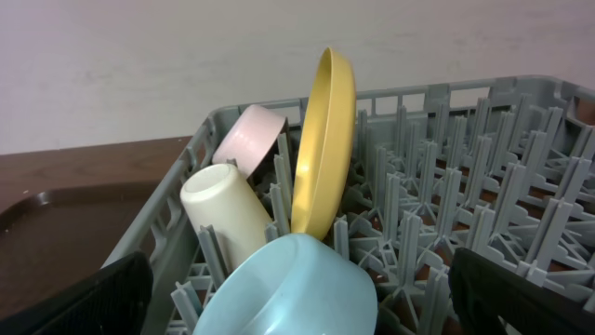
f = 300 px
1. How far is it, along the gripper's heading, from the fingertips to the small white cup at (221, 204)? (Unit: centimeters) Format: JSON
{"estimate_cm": 14.5}
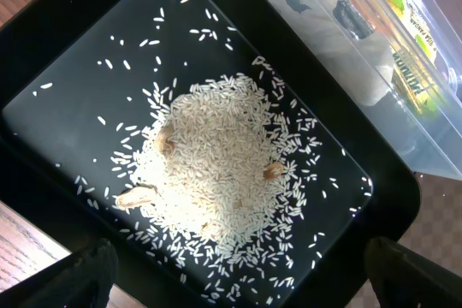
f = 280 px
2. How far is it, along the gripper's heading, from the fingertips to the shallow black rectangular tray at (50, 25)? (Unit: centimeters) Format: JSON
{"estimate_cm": 10.2}
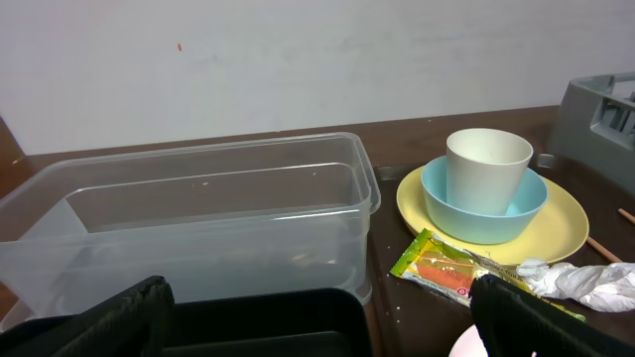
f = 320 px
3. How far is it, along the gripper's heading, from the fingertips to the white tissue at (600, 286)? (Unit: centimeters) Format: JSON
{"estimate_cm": 11.0}
